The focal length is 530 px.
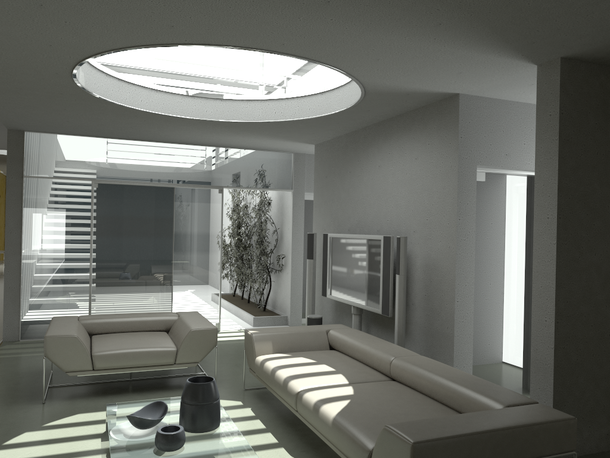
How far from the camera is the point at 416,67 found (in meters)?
3.83

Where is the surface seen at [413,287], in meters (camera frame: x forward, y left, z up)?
(5.08, -1.05, -0.56)

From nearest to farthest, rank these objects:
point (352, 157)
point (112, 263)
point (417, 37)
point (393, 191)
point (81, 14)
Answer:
point (81, 14), point (417, 37), point (393, 191), point (352, 157), point (112, 263)

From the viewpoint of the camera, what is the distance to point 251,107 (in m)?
5.86

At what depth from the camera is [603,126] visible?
369 cm

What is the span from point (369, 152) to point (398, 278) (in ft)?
5.96

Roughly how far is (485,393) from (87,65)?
4105 mm

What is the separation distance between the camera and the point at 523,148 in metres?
4.77

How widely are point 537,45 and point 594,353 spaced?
2.13m

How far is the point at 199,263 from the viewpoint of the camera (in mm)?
7616

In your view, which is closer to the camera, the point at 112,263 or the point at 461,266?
the point at 461,266

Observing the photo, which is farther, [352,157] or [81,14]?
[352,157]

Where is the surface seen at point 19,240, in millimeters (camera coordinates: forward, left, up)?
(6789, 3663, -142)

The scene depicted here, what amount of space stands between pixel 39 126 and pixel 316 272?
13.0ft

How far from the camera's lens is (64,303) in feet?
22.9

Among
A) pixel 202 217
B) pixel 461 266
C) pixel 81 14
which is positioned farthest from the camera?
pixel 202 217

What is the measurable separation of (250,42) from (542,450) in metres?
2.86

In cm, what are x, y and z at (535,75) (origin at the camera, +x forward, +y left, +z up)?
(395, -172, 115)

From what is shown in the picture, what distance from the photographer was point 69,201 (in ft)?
23.0

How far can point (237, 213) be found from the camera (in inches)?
403

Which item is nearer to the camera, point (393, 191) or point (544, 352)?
point (544, 352)

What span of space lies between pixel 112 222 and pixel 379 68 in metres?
4.69

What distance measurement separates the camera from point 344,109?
5.16 meters
